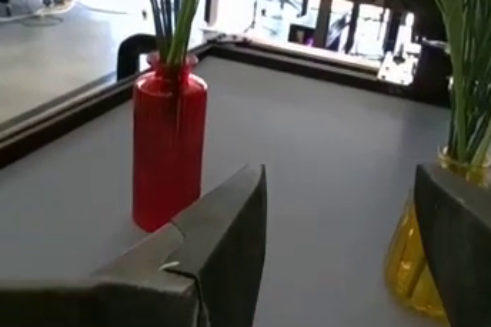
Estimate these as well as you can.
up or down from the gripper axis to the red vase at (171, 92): Down.
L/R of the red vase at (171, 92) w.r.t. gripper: Left.
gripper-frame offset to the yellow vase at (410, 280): 66 mm right, 165 mm down, 160 mm forward.
